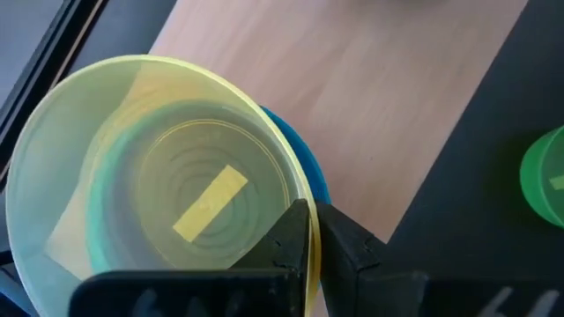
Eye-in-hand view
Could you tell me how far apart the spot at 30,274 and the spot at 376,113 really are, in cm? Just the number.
19.2
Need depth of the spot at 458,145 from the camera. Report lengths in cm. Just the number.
29.4
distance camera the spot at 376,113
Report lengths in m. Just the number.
0.171
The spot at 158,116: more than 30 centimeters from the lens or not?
no
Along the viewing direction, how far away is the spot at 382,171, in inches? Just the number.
6.6
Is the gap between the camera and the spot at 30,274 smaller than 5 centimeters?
no
